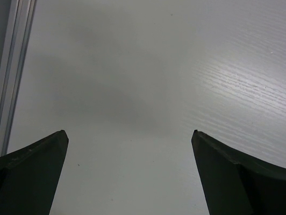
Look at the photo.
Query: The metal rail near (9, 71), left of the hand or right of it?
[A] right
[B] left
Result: B
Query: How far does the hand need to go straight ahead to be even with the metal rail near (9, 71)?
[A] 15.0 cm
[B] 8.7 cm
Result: A
